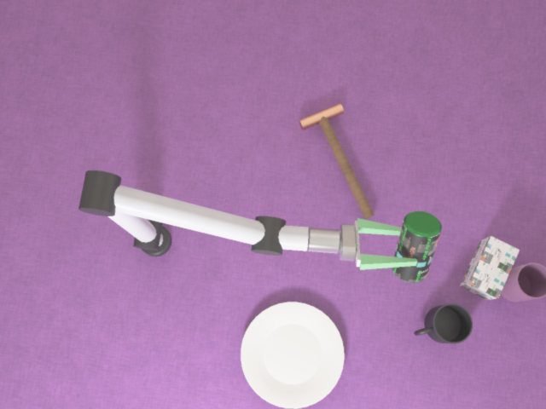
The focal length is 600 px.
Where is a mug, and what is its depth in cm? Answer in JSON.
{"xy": [447, 324], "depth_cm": 137.0}
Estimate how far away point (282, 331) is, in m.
1.369
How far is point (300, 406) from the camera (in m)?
1.315
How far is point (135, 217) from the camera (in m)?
1.107
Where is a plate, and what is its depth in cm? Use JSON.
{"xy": [292, 354], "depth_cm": 135.8}
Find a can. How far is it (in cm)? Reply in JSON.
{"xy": [417, 244], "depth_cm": 102.4}
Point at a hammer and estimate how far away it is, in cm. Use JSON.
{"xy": [339, 152], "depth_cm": 143.9}
